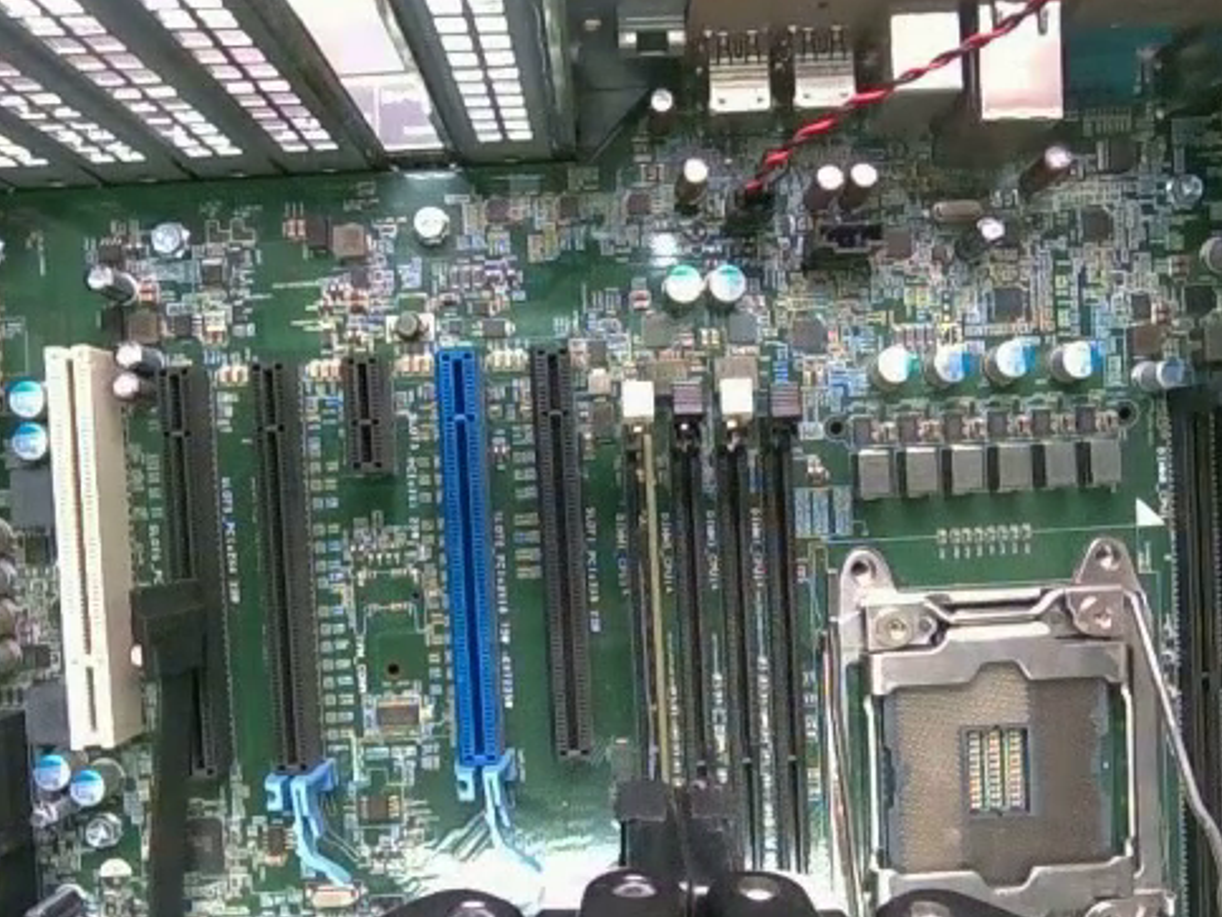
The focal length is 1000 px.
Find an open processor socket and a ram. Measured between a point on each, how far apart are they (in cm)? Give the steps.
Open processor socket: at (993, 759), depth ~ 22.6 cm
Ram: at (647, 620), depth ~ 22.6 cm
Offset across the image ~ 8.5 cm
Depth offset = 22.6 - 22.6 = 0.0 cm
Distance = sqrt(offset across the image**2 + depth offset**2) = sqrt(8.5**2 + 0.0**2) = 8.5 cm
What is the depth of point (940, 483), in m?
0.224
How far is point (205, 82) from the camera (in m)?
0.173
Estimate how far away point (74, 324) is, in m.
0.223
